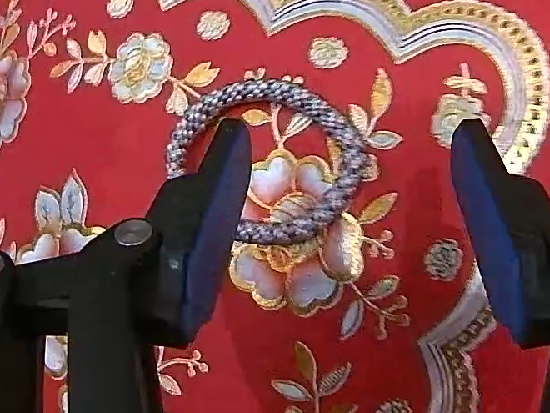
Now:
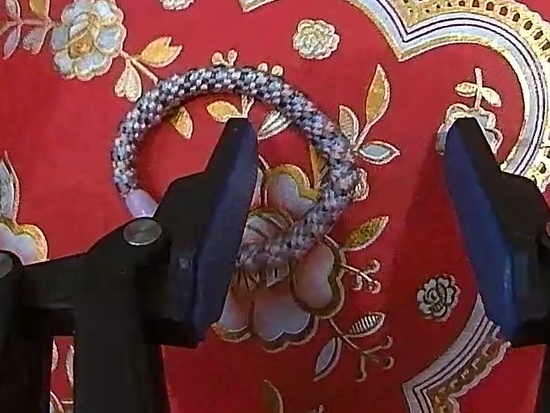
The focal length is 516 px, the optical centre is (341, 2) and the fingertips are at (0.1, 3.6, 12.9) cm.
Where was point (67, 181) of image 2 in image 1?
[128, 187]
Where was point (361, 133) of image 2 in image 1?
[369, 125]
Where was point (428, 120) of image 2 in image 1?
[425, 110]
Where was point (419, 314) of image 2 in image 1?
[428, 275]
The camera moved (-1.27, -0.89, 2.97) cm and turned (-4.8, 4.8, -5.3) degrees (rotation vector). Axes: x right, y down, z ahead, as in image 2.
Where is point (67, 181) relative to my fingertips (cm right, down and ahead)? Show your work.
Same point in image 1: (128, 187)
Lens distortion: too large to triangulate
Estimated depth: about 12.8 cm
Right of the camera: about -8.0 cm
Down from the camera: about 5.2 cm
Offset = (right, down, depth) - fingertips = (-8.0, 5.2, 12.8) - (0.1, 3.6, 12.9) = (-8.1, 1.6, -0.1) cm
Would closing now pinch that exact spot? no
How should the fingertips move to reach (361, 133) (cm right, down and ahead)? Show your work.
Same point in image 1: (369, 125)
Lens distortion: small
With the camera's turn undone = (369, 125) rotated by (4.8, -4.8, 5.3) degrees = (316, 80)
Parallax in y = 80 - 133 = -53 px
Pixels from centre = 80 - 2 = 78 px
Depth = (focal length * move down - pixels from centre * move ahead) / parallax = (516 * (-0.89) - 78 * 2.97) / (-53) = (-459.24 - 231.66) / (-53) = -690.9 / (-53) = 13.0 cm
Right of the camera = (x - centre x) * depth / focal length = (361 - 341) * 13.0 / 516 = 0.5 cm
Down from the camera = (y - centre y) * depth / focal length = (133 - 2) * 13.0 / 516 = 3.3 cm
Offset = (right, down, depth) - fingertips = (0.5, 3.3, 13.0) - (0.1, 3.6, 12.9) = (0.4, -0.3, 0.1) cm
Would closing now pinch that exact spot? yes
